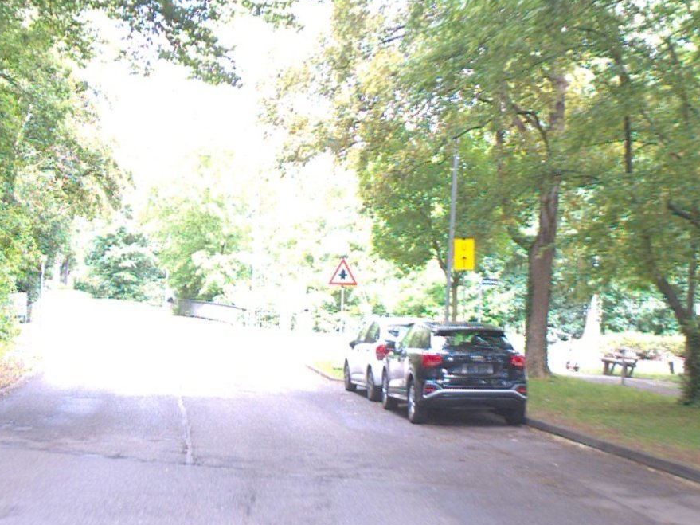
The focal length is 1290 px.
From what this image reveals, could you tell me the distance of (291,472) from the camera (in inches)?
537

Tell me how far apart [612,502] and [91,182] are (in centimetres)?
3299

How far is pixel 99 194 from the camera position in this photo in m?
41.7

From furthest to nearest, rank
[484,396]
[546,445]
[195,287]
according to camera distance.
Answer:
1. [195,287]
2. [484,396]
3. [546,445]

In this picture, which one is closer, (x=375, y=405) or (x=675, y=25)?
(x=675, y=25)

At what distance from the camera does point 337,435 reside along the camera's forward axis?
17.6m

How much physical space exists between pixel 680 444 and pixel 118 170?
2962cm

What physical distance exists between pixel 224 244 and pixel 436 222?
123 ft

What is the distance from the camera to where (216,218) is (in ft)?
243

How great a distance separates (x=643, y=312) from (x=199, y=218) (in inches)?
1064

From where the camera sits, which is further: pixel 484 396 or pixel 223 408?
pixel 223 408

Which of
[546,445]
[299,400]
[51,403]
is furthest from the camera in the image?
[299,400]

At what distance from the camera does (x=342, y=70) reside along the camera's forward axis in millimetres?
33609

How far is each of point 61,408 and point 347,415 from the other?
15.5ft

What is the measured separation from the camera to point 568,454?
15518 mm

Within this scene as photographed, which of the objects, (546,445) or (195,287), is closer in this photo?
(546,445)

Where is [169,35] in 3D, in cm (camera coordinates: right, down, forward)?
(-288, -343, 2064)

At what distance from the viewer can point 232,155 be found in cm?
7489

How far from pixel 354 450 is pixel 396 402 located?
21.7 feet

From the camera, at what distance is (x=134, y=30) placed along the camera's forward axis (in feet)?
68.7

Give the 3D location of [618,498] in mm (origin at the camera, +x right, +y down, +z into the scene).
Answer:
(2417, 2027, 11512)

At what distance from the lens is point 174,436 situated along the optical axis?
55.8ft

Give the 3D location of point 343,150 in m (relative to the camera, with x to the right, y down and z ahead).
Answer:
(-0.15, -2.54, 30.60)
